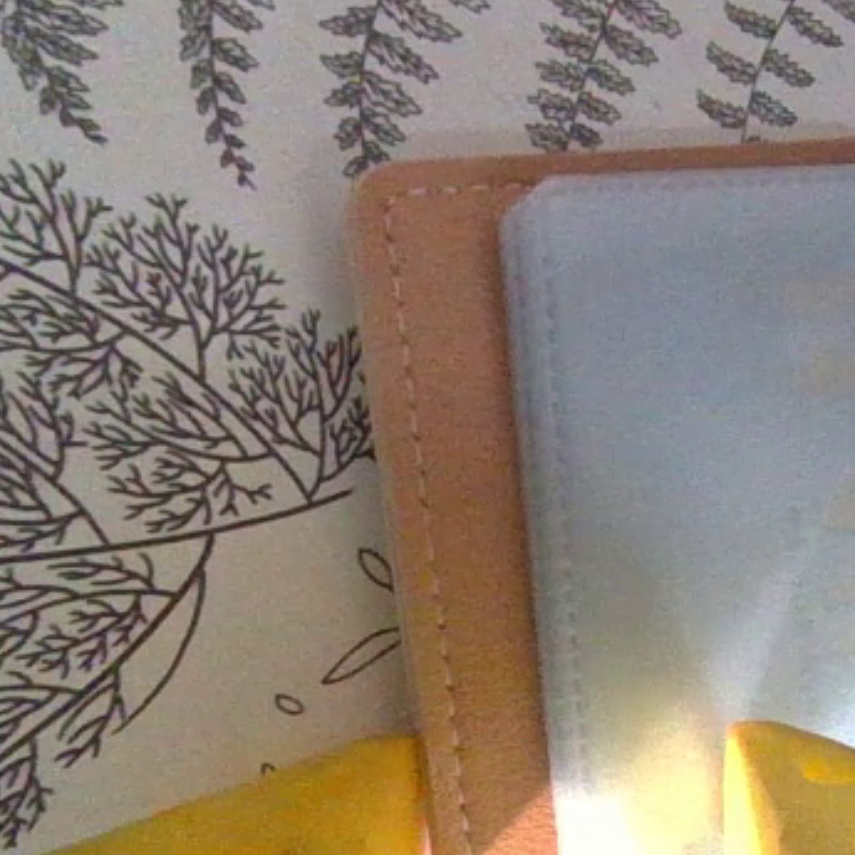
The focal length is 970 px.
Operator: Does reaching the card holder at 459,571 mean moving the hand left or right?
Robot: Looks like left.
